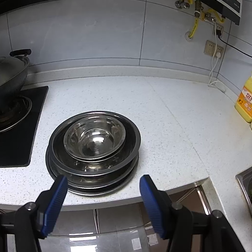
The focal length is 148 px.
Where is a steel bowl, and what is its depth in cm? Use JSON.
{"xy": [94, 140], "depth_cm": 33.1}
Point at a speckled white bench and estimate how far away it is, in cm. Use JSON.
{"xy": [178, 132], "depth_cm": 39.9}
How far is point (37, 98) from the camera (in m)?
0.502
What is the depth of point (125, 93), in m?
0.534
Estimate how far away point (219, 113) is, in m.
0.491
